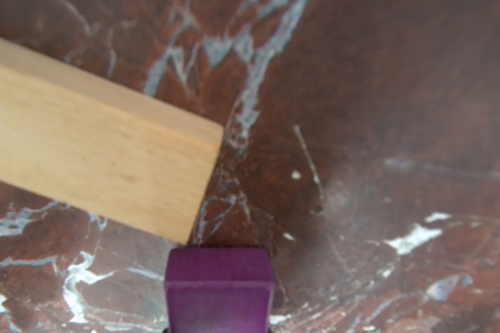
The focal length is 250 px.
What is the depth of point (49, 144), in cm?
5.1
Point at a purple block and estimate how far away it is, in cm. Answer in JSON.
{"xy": [219, 284], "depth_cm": 6.5}
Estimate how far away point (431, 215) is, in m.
0.07
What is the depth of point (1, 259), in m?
0.09
